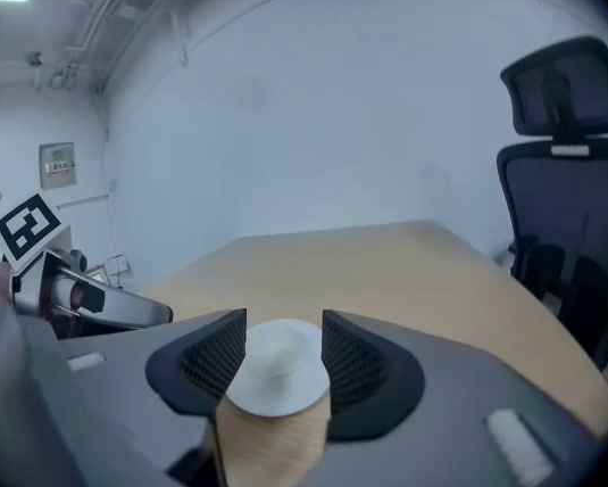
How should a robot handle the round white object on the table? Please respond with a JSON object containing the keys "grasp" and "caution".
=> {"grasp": "Close the jaws gently on the rim", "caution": "Keep it level and avoid squeezing too hard"}
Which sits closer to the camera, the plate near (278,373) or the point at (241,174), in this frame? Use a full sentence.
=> Of the two, the plate near (278,373) and the point at (241,174), the one nearest the camera is the plate near (278,373).
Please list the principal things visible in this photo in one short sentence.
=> The photo shows a gripper, a white plate on a light brown table, a black office chair, a device bearing a black-and-white square marker, and a box mounted on a white wall.
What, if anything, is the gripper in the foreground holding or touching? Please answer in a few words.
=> Nothing that can be seen.
